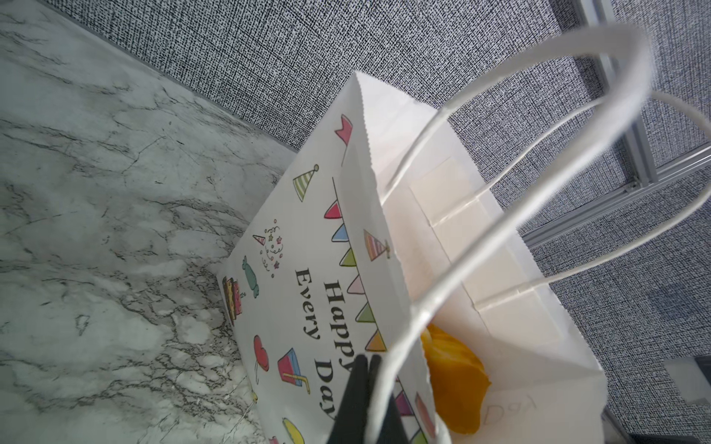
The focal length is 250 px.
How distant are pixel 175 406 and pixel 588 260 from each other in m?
0.94

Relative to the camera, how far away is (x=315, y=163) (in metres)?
0.13

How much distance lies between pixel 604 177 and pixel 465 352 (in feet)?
2.44

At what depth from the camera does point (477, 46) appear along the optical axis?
41.3cm

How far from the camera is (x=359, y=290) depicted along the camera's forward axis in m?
0.12

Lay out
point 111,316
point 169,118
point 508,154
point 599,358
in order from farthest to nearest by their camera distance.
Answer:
1. point 599,358
2. point 508,154
3. point 169,118
4. point 111,316

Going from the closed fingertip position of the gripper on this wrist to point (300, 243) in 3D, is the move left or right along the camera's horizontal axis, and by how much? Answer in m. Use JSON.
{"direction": "left", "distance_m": 0.037}

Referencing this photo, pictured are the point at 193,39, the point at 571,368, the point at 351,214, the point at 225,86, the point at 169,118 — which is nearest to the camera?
the point at 351,214

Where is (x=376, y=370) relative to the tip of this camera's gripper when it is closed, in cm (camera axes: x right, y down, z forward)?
(0.5, -0.6, -1.2)

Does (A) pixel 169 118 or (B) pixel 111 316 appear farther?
(A) pixel 169 118

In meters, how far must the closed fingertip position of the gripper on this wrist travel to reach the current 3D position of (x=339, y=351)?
0.04

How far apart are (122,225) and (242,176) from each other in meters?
0.16

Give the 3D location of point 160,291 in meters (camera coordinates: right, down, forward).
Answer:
(-0.202, 0.059, 0.244)

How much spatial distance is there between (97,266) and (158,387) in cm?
11.5

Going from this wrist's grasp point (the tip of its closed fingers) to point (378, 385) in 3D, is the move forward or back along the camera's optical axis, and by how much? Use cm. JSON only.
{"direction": "back", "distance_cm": 2.2}

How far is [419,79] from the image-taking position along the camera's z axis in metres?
0.44

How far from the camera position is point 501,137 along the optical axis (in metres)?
0.55

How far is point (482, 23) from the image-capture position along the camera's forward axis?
0.39 meters

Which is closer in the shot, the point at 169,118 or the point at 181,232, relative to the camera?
the point at 181,232

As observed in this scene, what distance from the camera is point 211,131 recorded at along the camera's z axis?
37.6 cm

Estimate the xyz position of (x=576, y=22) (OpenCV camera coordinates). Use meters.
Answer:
(0.337, -0.306, 0.392)

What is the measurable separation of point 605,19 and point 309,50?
0.44m

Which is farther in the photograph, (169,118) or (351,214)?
(169,118)

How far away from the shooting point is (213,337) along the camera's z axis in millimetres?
255

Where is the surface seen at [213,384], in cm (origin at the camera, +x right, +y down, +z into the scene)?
(-14.6, 14.2, 23.8)

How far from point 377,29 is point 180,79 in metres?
0.33

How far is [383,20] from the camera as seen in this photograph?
1.237 ft
